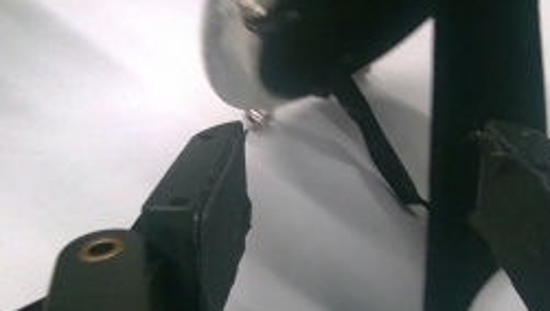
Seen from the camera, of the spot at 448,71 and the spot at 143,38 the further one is the spot at 143,38.
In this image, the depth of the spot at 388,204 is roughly 18.4 cm.
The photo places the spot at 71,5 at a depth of 25.1 cm.
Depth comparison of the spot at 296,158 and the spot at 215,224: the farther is the spot at 296,158.
